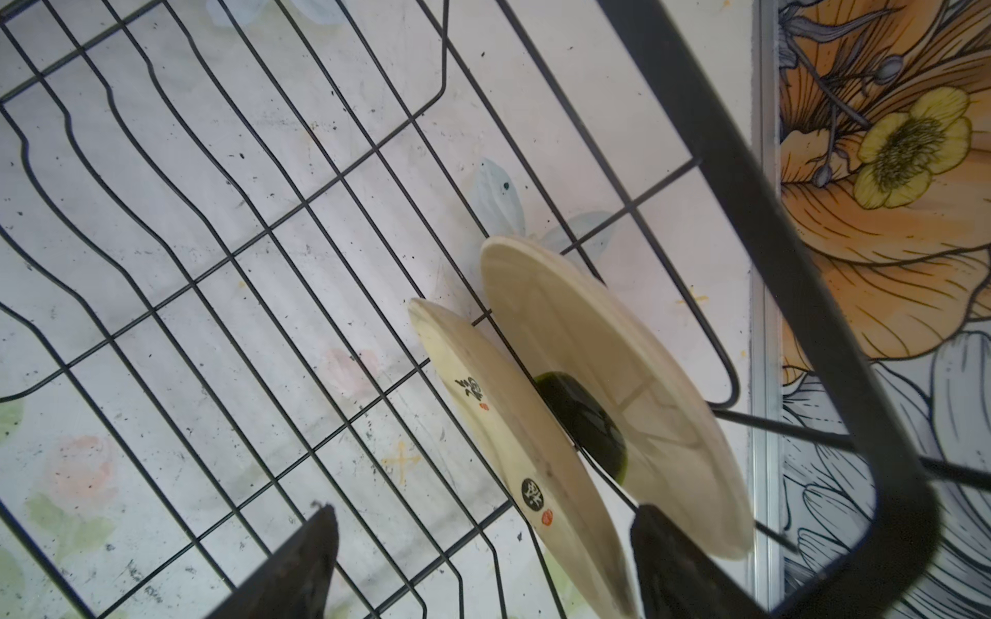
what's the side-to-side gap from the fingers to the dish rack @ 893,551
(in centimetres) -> 11.5 cm to the right.
